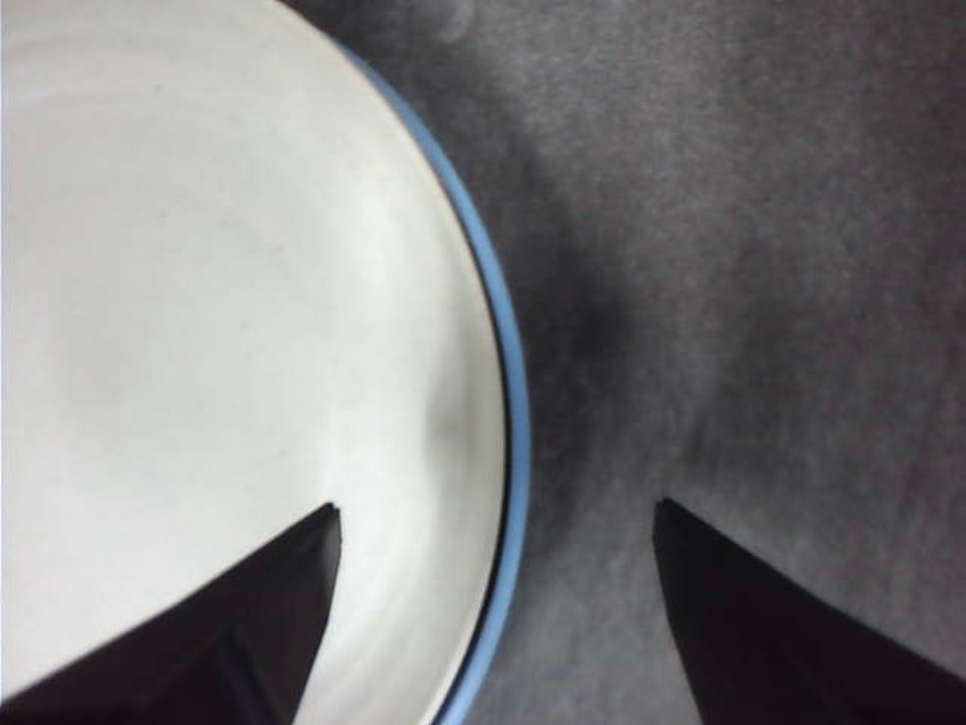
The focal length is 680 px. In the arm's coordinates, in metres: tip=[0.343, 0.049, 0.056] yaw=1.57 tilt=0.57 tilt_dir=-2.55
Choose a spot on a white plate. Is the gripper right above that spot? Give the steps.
White plate: pixel (249, 340)
Going straight down, the gripper lands at: (521, 515)
Gap right in the image ≈ -0.072 m
Gap up in the image ≈ 0.038 m
Image right, in the arm's axes = (cos(yaw), sin(yaw)) = (cos(1.57), sin(1.57)) = (0.001, 1.000)
Image up, in the arm's axes = (-sin(yaw), cos(yaw)) = (-1.000, 0.001)
Move = gap right · image right + gap up · image up = -0.072 · (0.001, 1.000) + 0.038 · (-1.000, 0.001) = (-0.038, -0.072) m
Goal = tip + move = (0.343, 0.049) + (-0.038, -0.072) = (0.305, -0.023) m
Length of the move = √((-0.038)² + (-0.072)²) = 0.081 m
Lined up (within 0.02 m)? 0.081 ≥ 0.02, so no
